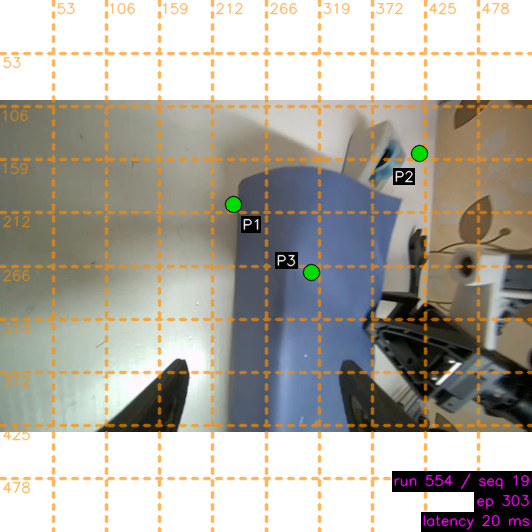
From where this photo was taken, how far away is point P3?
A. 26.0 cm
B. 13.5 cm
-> B
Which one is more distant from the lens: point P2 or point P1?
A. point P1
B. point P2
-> B
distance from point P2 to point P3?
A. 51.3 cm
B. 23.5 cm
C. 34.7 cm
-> A
